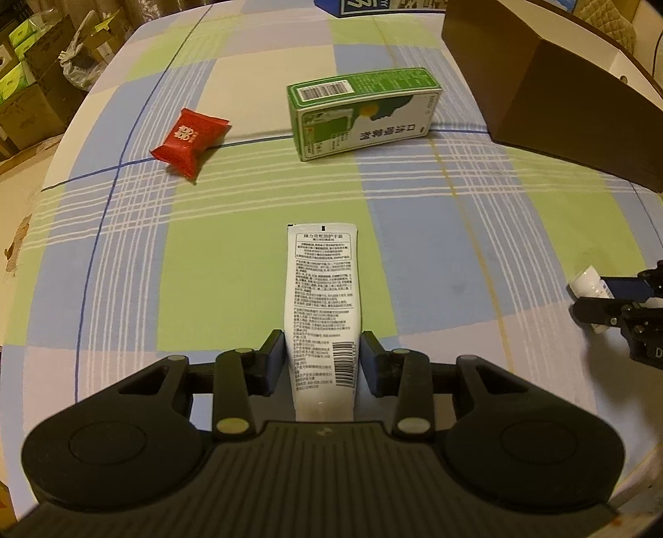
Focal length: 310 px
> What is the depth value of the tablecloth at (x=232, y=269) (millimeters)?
Approx. 196mm
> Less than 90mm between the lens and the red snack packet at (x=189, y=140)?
No
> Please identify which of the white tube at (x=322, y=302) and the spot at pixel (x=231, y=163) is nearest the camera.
The white tube at (x=322, y=302)
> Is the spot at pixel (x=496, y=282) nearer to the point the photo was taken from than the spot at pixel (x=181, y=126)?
Yes
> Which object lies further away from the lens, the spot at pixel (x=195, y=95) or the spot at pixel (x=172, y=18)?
The spot at pixel (x=172, y=18)
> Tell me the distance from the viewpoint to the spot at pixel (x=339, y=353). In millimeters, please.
Approx. 154mm
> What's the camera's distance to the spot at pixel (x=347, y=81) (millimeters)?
Approx. 197mm
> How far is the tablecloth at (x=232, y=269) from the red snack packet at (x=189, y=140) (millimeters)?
Approx. 118mm
